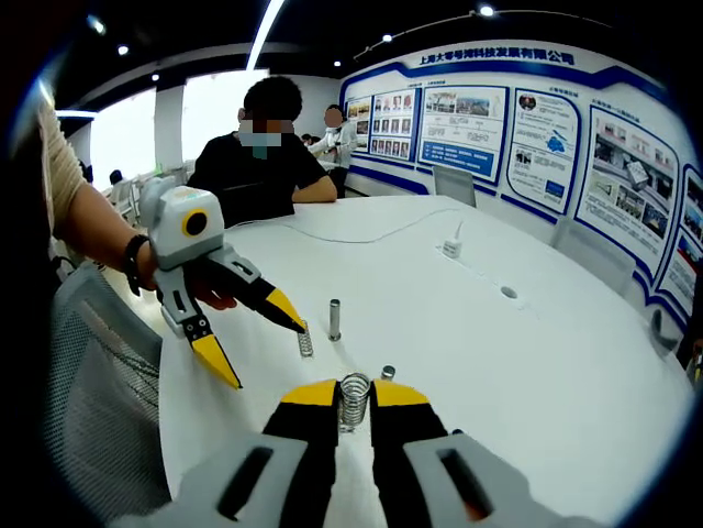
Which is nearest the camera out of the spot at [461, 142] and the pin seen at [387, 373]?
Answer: pin seen at [387, 373]
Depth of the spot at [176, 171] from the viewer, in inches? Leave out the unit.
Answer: 114.6
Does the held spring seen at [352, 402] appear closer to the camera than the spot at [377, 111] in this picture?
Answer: yep
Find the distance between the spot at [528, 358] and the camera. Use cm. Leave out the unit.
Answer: 25.4
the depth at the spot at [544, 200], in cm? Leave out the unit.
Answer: 146.2
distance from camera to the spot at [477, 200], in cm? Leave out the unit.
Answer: 214.7
